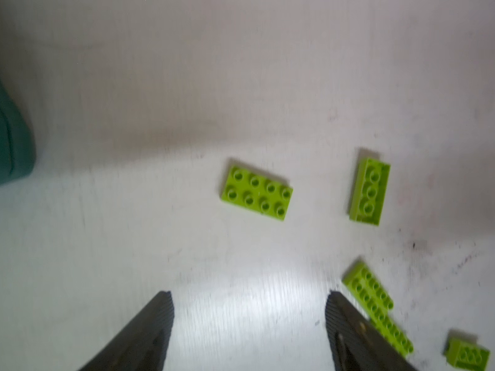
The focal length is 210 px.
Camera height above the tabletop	0.188 m
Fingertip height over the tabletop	0.099 m
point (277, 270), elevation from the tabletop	0.000 m
